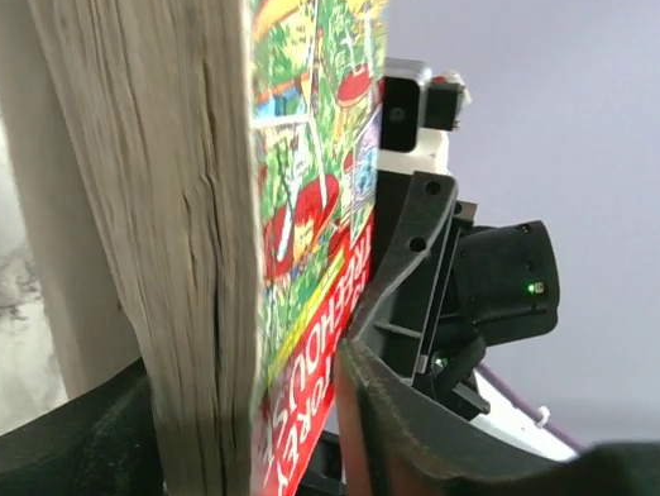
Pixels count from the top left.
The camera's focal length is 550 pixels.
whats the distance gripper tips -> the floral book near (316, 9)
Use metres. The straight-line distance between the gripper tips and the floral book near (316, 9) is 0.086 m.
